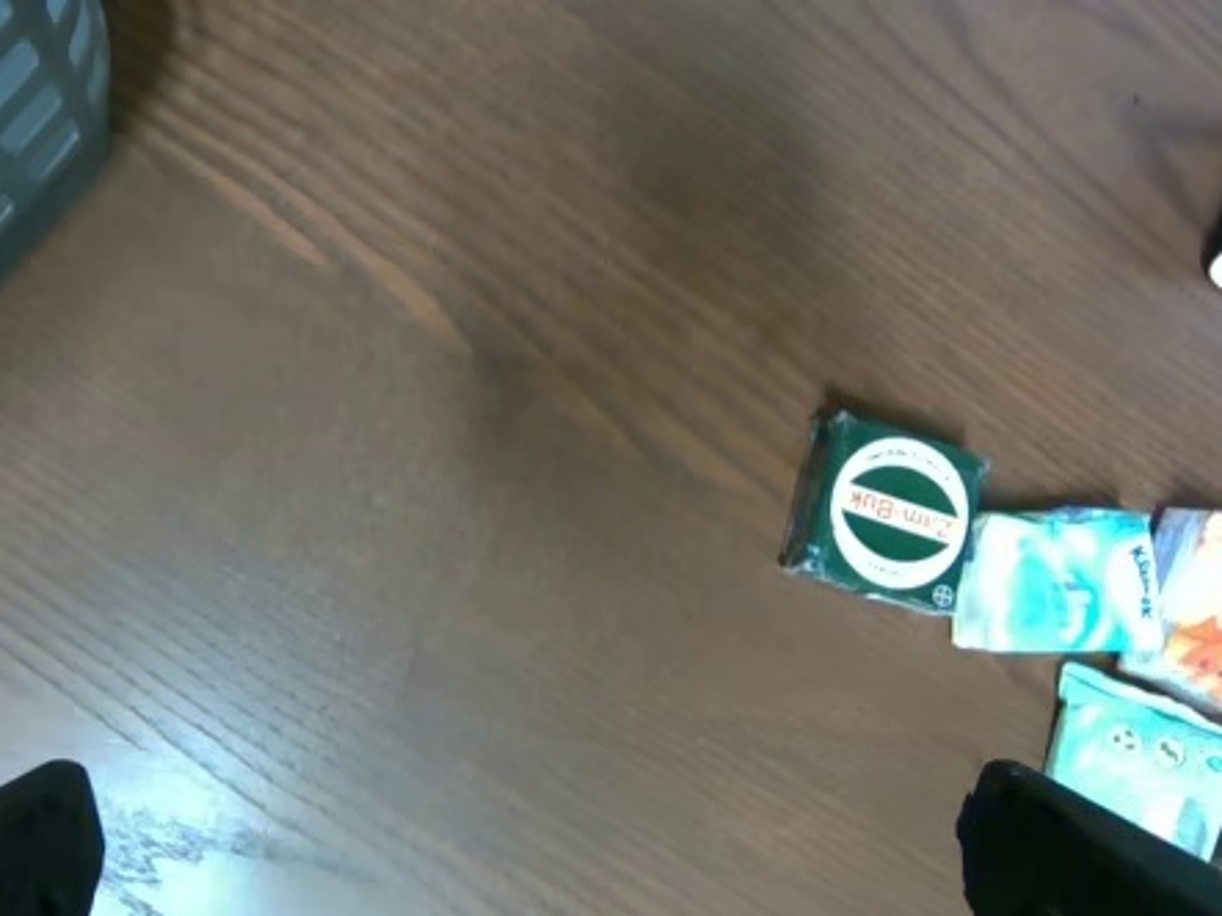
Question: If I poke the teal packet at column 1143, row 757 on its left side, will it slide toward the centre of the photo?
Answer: no

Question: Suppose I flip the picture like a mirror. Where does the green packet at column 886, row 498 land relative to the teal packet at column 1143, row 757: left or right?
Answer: right

